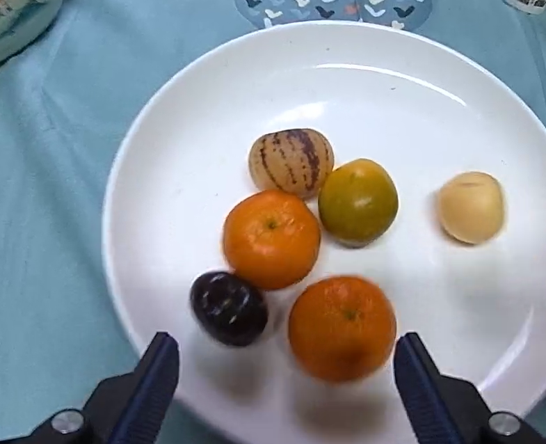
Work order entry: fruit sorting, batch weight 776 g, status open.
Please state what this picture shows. The picture shows several small round, fruit-like items on a white dish, with the dark tips of a gripper at the lower edge.
What's the z-distance of the striped fruit @ 292,160 from the camera? I need it in meters. No need to be exact. Seen from the camera, the striped fruit @ 292,160 lies at a depth of 0.19m.
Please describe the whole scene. A round white dish rests on a blue-green cloth and holds two orange fruits, a yellow-green one, a striped tan one, a pale yellow one and a glossy dark one. Two dark gripper fingers reach in from the bottom of the view. Part of a patterned item is visible beyond the dish at the top.
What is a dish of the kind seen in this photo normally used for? It is normally used for holding or serving food.
What is the Euclidean distance between the pale yellow fruit @ 471,207 and the dark plum @ 229,310? I need it in meters. No need to be exact. The distance separating the pale yellow fruit @ 471,207 and the dark plum @ 229,310 is roughly 0.13m.
If you measured straight from the green-orange citrus @ 358,202 to the striped fruit @ 292,160 with a ruler, what would you get? I need it in meters. No need to be exact. The actual distance between the green-orange citrus @ 358,202 and the striped fruit @ 292,160 is close to 0.04m.
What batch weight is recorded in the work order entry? 776 g
How far into the scene is the dark plum @ 229,310, counting from the camera? I need it in meters. No need to be exact. Relative to the camera, the dark plum @ 229,310 sits at a depth of 0.17m.
